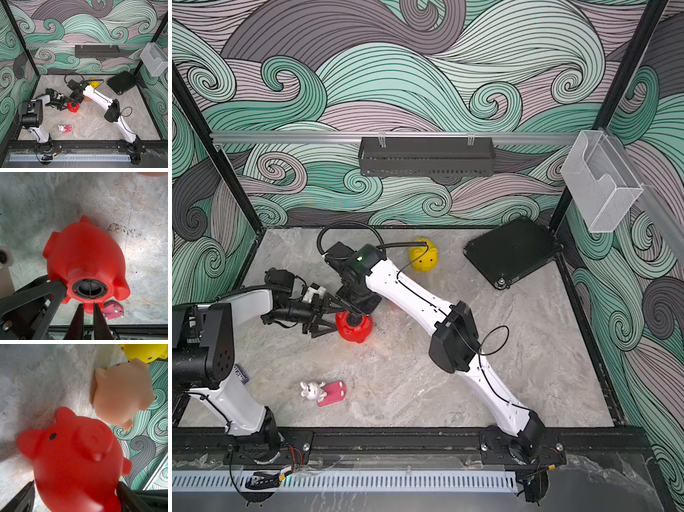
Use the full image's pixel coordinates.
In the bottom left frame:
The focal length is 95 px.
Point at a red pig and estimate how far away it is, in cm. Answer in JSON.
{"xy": [72, 459], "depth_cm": 7.7}
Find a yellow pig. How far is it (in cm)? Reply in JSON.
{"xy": [146, 351], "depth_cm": 21.4}
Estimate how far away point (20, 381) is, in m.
0.080
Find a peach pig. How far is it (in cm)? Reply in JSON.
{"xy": [121, 392], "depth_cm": 16.7}
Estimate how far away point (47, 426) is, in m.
0.127
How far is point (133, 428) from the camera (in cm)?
73.9
